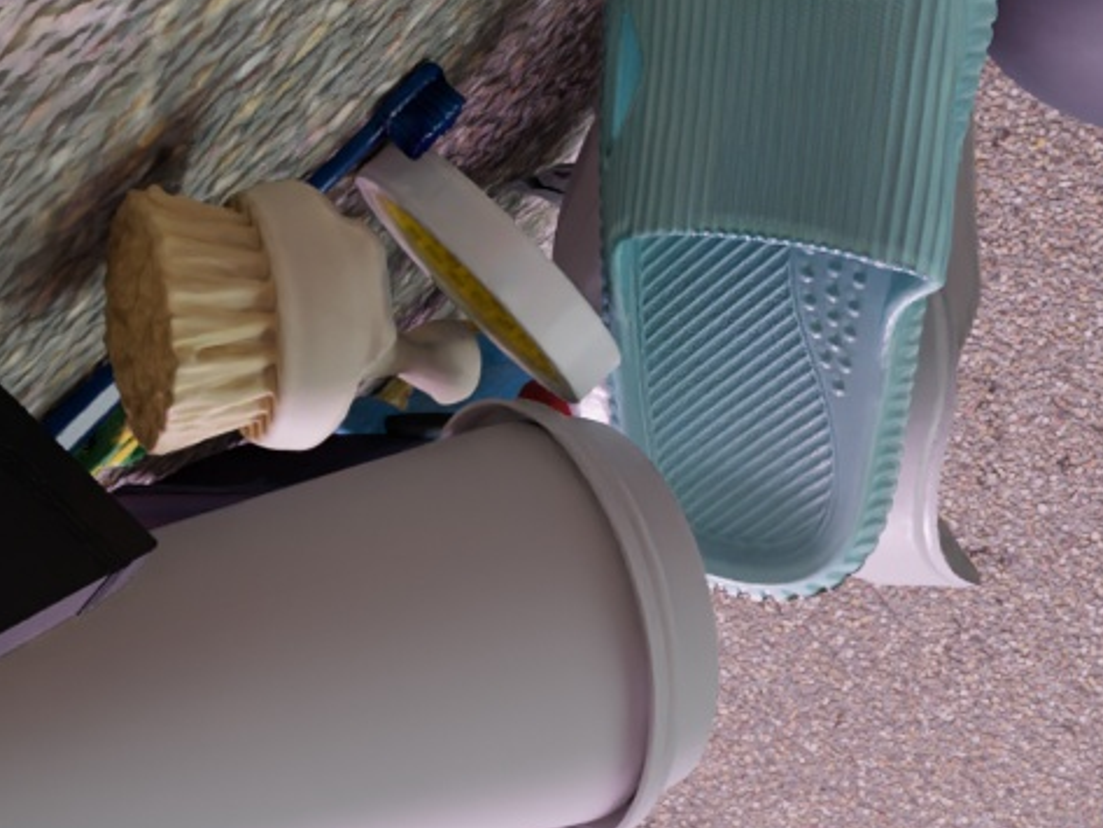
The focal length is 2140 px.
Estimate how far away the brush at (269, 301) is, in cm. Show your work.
Edge pixels: (104, 337), (472, 337)
Physical size across the view ~ 9.7 cm
Size in pixels = 472 - 104 = 368 px
Distance from the camera = focal length * physical size / size in pixels = 2140 * 9.7 / 368 = 56.4 cm
